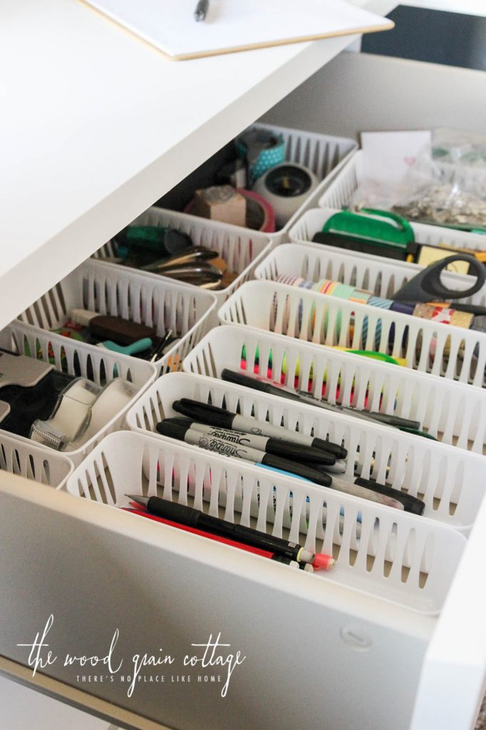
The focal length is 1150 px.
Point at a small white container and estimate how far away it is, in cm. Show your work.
Position in the image: (291, 505)
Edges: (92, 453), (452, 572)
Apparent span = √((452 − 92)² + (572 − 453)²) = 379 px
Physical span ≈ 26.9 cm
Distance = focal length × physical span / apparent span = 1150 × 26.9 / 379 = 81.6 cm
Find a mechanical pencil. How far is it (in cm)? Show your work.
Position in the image: (232, 530)
Edges: (125, 494), (333, 564)
Apparent span = √((333 − 125)² + (564 − 494)²) = 219 px
Physical span ≈ 15.2 cm
Distance = focal length × physical span / apparent span = 1150 × 15.2 / 219 = 79.8 cm
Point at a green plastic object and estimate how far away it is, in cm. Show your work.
Position in the image: (371, 226)
Edges: (327, 220), (413, 232)
Apparent span = √((413 − 327)² + (232 − 220)²) = 87 px
Physical span ≈ 8.3 cm
Distance = focal length × physical span / apparent span = 1150 × 8.3 / 87 = 109.7 cm
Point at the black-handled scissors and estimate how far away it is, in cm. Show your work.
Position in the image: (436, 286)
Edges: (393, 294), (485, 276)
Apparent span = √((485 − 393)² + (294 − 276)²) = 94 px
Physical span ≈ 8.1 cm
Distance = focal length × physical span / apparent span = 1150 × 8.1 / 94 = 99.1 cm
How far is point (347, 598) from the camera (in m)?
0.644
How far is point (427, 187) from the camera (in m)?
1.197
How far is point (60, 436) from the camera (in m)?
0.842
